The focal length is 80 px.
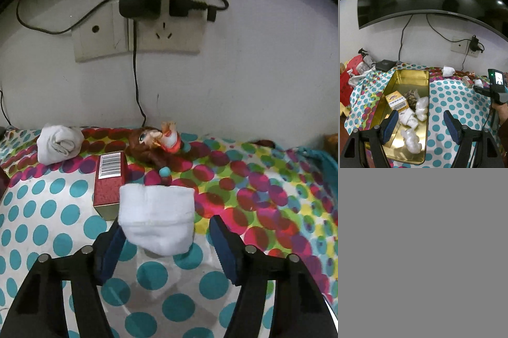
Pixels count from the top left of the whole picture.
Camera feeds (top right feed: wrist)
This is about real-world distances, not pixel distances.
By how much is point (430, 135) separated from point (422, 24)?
1.545 ft

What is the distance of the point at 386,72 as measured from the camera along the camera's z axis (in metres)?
0.410

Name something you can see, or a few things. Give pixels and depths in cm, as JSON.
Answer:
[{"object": "yellow box", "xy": [397, 101], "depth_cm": 21.3}, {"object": "pine cone", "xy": [411, 98], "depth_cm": 23.7}, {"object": "gold tin", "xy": [411, 76], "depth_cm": 36.7}]

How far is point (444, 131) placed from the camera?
0.205 meters

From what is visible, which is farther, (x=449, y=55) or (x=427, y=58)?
(x=427, y=58)

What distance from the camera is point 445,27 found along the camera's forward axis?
309 millimetres

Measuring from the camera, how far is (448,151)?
0.157 meters

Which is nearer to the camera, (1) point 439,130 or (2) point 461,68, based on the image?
(1) point 439,130

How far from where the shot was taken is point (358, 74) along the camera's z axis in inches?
15.44

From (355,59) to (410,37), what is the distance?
1.458ft

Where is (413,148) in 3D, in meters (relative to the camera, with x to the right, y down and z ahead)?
(-0.024, 0.149, 0.137)

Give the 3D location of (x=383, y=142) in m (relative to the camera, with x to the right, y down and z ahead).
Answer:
(-0.040, 0.058, 0.056)

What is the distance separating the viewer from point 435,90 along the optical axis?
1.086ft

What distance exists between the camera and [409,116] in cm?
20.0

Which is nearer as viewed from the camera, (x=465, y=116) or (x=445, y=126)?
(x=445, y=126)

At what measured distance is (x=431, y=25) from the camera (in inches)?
12.44

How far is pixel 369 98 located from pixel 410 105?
0.202m

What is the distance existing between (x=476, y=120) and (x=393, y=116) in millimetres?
285
